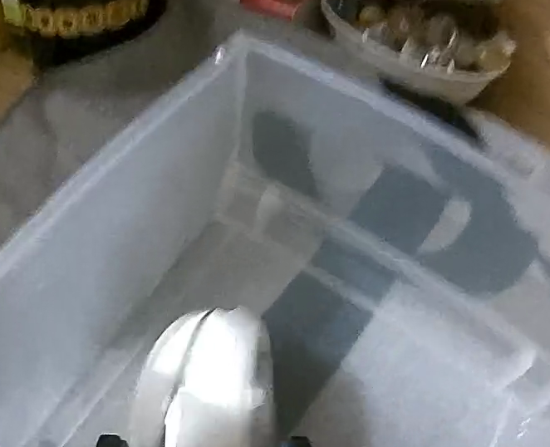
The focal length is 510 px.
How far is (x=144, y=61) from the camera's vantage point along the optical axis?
23.9cm

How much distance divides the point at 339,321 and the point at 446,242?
0.050 m

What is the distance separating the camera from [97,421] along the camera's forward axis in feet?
0.495

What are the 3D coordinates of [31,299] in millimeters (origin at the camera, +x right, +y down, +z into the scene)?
(-60, 17, 116)

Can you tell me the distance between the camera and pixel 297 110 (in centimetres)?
16.4

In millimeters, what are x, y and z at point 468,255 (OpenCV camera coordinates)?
(64, 8, 163)

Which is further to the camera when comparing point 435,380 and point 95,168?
point 435,380

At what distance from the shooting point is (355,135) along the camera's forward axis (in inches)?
6.20

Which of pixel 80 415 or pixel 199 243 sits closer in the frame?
pixel 80 415

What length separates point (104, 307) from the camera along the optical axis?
0.510 ft

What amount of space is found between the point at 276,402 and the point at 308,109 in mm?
96

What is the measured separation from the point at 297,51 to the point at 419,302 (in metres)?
0.136

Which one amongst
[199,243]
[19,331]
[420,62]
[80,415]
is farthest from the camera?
[420,62]

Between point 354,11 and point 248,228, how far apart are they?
0.137 m

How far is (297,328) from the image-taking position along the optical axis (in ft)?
0.599

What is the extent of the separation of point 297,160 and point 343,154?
0.020 m

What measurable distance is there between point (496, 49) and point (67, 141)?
8.76 inches

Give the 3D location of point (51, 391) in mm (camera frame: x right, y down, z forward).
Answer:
(-71, 52, 146)

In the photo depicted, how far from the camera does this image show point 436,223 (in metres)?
0.162

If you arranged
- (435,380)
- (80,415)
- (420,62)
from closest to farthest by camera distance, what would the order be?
(80,415)
(435,380)
(420,62)

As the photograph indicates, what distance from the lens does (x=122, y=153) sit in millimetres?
127

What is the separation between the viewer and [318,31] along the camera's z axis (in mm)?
267

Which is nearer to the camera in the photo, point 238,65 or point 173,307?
point 238,65
